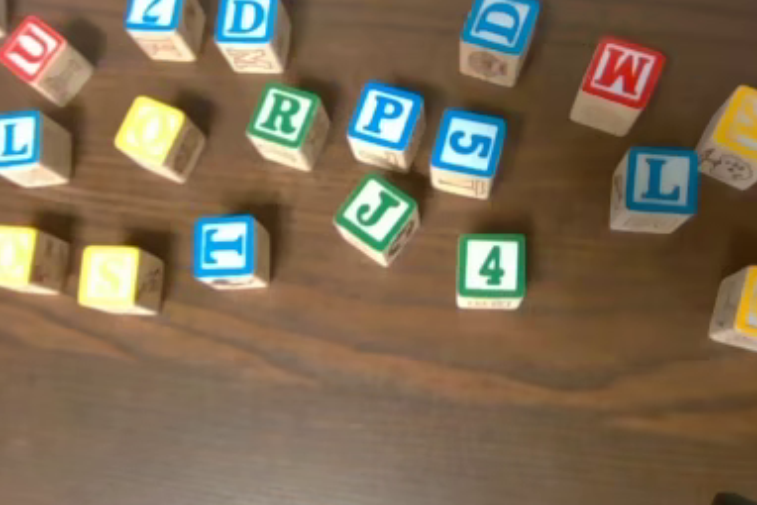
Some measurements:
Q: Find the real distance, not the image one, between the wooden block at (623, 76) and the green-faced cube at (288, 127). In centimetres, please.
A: 15.9 centimetres
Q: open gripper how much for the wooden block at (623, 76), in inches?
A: 1.2 inches
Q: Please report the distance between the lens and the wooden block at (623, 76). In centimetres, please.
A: 29.5 centimetres
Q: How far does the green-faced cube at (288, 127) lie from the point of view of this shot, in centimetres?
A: 31.7 centimetres
